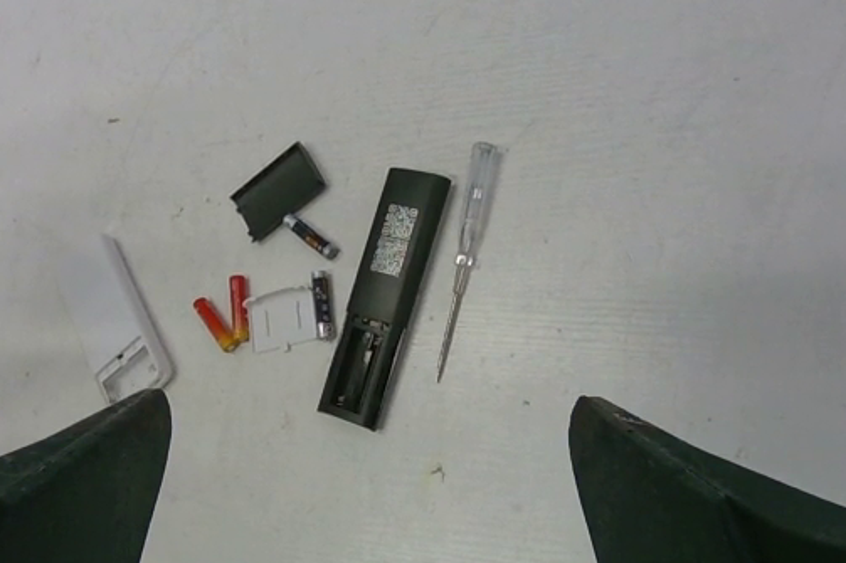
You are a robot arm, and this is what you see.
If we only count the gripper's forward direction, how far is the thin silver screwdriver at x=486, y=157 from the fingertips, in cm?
23.3 centimetres ahead.

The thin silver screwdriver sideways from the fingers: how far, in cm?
I'd say 6.4 centimetres to the right.

